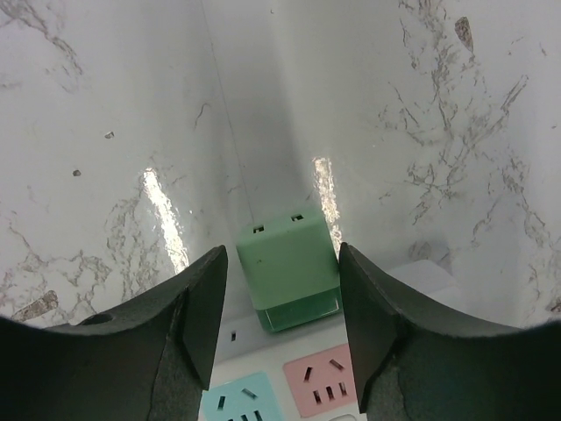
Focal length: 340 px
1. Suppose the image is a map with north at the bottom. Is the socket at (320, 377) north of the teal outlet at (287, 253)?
yes
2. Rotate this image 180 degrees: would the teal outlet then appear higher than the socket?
no
